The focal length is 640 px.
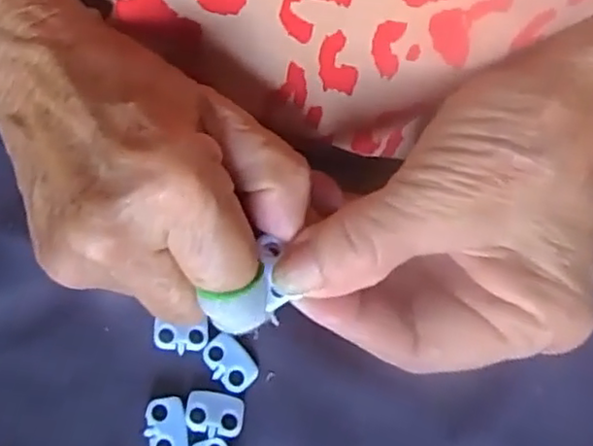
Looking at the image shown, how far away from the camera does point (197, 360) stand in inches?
8.86

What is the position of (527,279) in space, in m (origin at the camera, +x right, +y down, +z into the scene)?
(0.062, 0.014, 0.194)

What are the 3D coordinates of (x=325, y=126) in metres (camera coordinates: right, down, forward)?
(0.010, -0.034, 0.224)

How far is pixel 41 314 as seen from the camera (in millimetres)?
221

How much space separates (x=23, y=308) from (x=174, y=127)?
0.099 meters

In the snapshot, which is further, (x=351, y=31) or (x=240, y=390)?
(x=240, y=390)

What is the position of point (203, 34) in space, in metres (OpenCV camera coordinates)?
(-0.032, -0.064, 0.210)

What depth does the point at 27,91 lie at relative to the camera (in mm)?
182

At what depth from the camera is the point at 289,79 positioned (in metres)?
0.217

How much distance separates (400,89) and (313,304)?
73 mm

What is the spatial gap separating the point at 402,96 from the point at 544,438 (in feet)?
0.372

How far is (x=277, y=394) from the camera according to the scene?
0.224 metres

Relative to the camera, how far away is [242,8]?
201mm

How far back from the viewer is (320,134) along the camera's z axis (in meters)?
0.226

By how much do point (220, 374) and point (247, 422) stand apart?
1.6 centimetres

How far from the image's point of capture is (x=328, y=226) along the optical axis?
192 millimetres

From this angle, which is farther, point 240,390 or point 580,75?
point 240,390

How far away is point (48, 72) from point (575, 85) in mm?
149

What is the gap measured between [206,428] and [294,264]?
6.3 centimetres

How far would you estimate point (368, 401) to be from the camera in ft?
0.746
